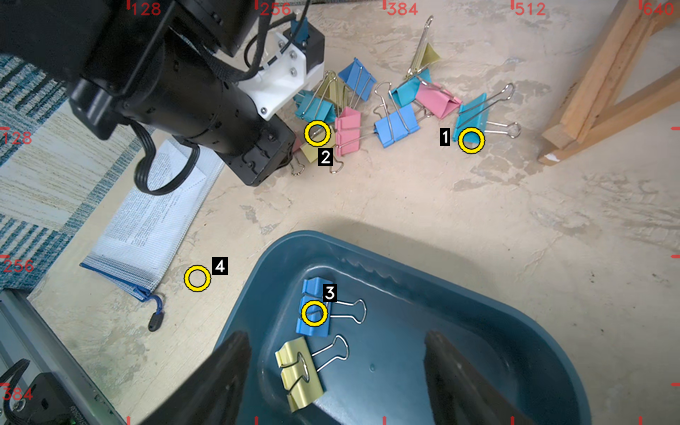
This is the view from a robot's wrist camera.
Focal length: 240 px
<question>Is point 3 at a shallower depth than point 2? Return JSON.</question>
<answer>{"value": true}</answer>
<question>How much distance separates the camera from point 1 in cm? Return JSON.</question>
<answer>{"value_cm": 28.5}</answer>
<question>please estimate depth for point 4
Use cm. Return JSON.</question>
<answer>{"value_cm": 31.8}</answer>
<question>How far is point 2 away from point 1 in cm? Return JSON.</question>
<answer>{"value_cm": 19.4}</answer>
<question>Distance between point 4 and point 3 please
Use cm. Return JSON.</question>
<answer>{"value_cm": 18.5}</answer>
